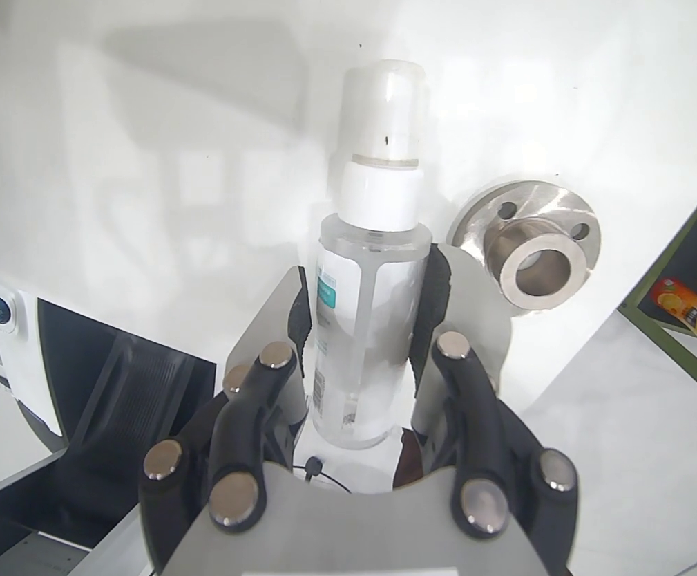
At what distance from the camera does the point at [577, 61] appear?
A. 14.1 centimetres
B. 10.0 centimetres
B
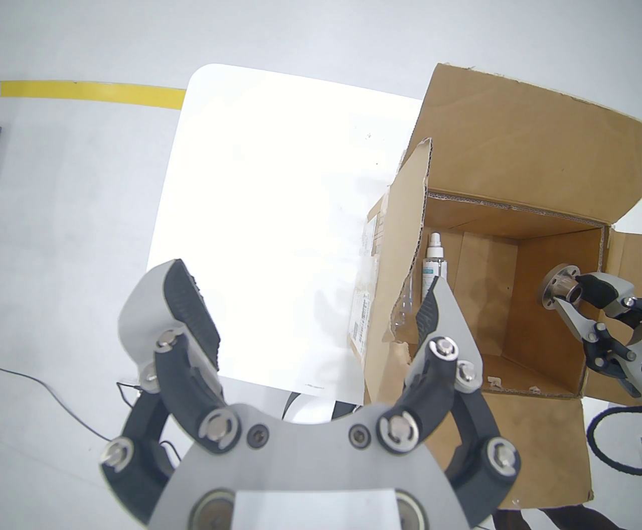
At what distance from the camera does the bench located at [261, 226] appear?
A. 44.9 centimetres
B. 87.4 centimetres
A
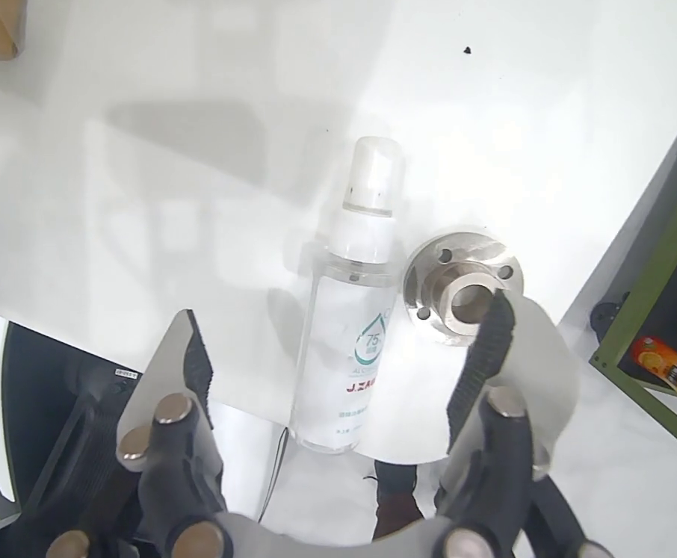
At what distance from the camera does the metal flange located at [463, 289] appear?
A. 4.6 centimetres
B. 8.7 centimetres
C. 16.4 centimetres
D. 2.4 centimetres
C
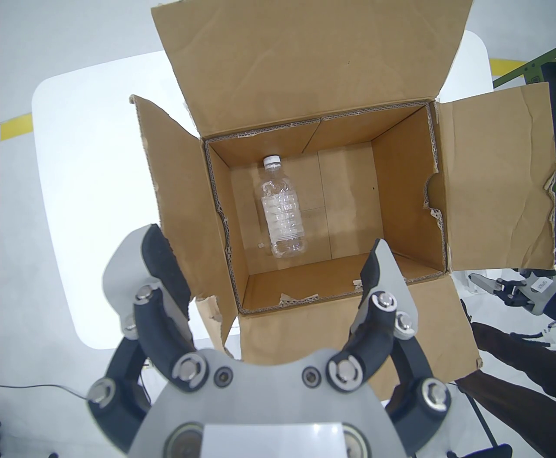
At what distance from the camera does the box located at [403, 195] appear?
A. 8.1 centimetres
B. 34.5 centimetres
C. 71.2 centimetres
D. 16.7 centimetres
B
